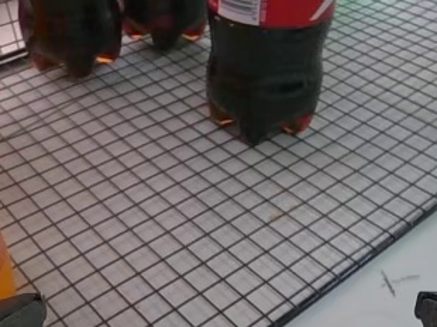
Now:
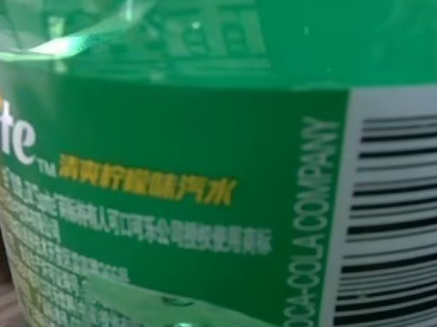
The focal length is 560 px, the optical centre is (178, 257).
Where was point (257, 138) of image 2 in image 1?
out of view
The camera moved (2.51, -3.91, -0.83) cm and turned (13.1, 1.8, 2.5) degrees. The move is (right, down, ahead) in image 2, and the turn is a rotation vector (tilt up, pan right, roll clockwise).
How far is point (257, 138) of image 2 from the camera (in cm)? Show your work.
Same point in image 1: out of view, so can't triangulate
Depth by eye ~ 4.8 cm
